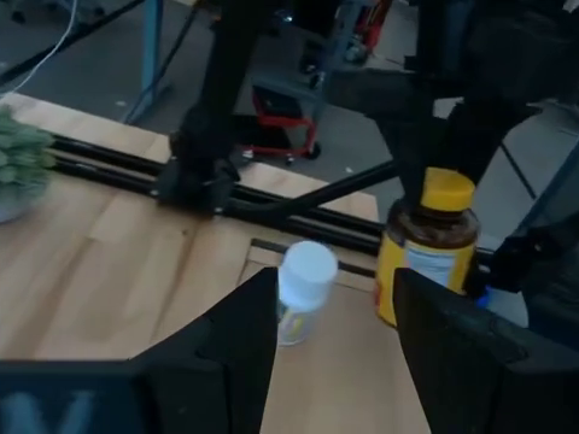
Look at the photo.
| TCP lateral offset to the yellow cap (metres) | right: 0.097 |
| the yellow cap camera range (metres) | 0.293 |
